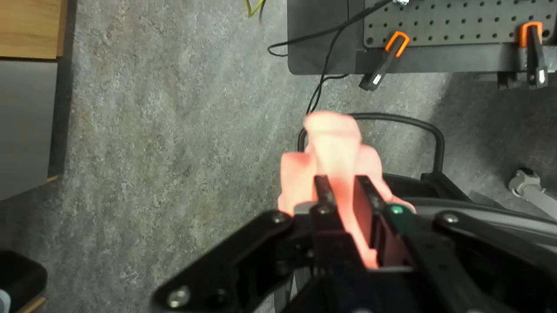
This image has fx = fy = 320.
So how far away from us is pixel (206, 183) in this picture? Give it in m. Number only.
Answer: 1.57
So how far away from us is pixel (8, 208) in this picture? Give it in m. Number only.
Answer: 1.87
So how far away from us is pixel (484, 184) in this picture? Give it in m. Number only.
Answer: 1.33
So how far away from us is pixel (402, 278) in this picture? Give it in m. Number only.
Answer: 0.09
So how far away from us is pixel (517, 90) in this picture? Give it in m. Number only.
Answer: 1.22
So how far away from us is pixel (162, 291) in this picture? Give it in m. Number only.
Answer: 0.08
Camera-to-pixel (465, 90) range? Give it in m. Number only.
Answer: 1.26
